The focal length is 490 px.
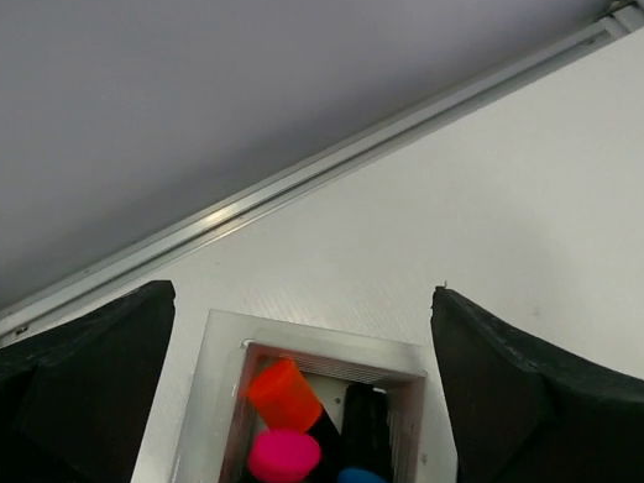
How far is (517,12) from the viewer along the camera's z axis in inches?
15.76

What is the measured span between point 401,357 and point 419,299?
0.147m

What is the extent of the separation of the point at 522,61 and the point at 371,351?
353 millimetres

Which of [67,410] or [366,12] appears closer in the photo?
[67,410]

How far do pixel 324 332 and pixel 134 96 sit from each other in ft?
0.536

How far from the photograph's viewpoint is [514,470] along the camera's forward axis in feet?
0.283

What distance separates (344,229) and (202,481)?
0.209 metres

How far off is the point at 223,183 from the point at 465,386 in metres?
0.294

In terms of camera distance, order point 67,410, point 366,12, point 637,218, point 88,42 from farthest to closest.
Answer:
point 637,218 → point 366,12 → point 88,42 → point 67,410

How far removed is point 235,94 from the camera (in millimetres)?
298

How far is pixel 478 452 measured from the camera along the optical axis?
10.6 cm

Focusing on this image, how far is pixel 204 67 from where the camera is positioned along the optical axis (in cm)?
26.5

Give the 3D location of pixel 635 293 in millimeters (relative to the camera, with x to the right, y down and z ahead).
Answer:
(224, 37, 344)

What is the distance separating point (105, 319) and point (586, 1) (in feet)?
1.689

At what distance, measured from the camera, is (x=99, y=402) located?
10.2 cm

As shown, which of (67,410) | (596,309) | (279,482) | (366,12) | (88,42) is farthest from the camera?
(596,309)

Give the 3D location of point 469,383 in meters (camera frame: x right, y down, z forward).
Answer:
(0.034, 0.033, 0.112)

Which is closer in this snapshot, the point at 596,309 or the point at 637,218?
the point at 596,309

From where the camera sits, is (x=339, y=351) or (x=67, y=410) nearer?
(x=67, y=410)

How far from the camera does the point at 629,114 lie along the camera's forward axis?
1.295 feet

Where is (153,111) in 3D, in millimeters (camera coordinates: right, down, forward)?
(-95, -73, 273)

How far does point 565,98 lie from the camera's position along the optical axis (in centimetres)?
39.8

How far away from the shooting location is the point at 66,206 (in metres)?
0.302
